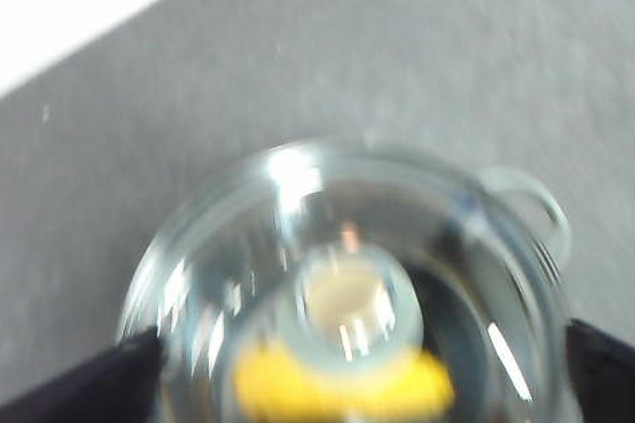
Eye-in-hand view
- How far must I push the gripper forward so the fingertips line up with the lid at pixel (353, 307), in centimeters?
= 14.7
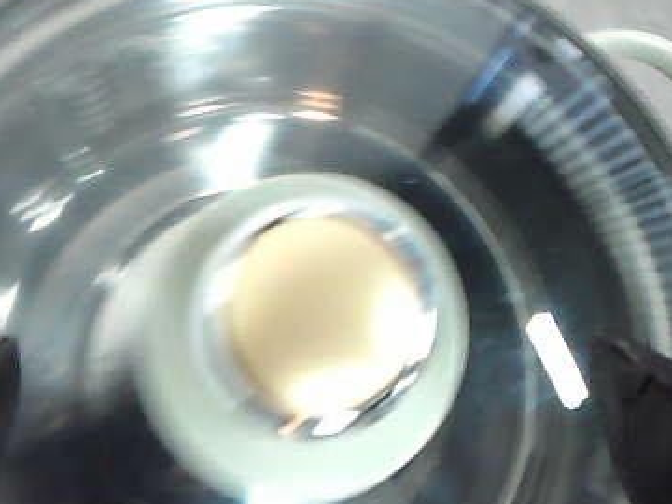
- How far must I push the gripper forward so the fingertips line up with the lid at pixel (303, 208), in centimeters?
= 5.5
